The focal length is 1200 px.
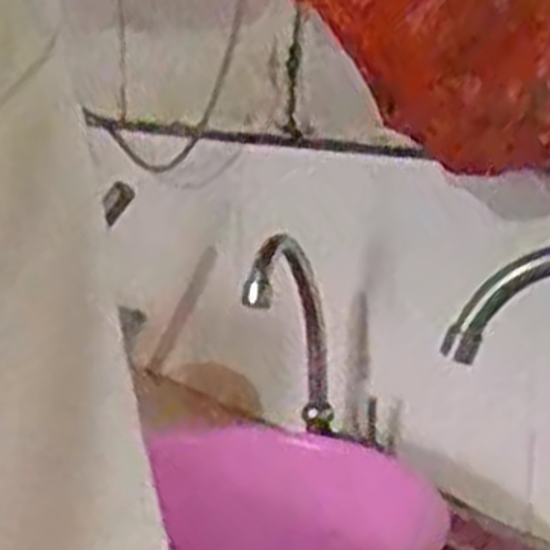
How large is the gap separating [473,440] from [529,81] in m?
0.334

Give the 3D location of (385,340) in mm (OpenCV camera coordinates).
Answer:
(101, 60, 1087)

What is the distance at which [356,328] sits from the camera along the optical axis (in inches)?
43.58

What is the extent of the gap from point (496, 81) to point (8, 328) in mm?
701

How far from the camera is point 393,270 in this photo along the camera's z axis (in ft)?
3.566

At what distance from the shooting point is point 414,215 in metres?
1.074

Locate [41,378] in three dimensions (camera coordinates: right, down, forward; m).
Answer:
(-0.038, 0.017, 0.197)

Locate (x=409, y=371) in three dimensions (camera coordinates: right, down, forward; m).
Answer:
(0.121, 0.087, 1.070)

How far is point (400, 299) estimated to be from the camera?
1080mm

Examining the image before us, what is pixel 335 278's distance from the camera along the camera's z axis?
1130 millimetres

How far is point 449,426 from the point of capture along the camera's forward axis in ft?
3.402

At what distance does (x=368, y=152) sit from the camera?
1.124 meters

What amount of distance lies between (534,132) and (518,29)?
0.233 ft

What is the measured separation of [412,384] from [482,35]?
0.347 metres

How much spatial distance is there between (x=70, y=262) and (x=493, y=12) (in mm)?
682

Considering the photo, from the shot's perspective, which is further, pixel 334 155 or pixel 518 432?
pixel 334 155

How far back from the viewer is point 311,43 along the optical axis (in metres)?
1.165

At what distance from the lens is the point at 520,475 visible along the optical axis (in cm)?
97.3

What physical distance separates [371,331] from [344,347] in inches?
1.20
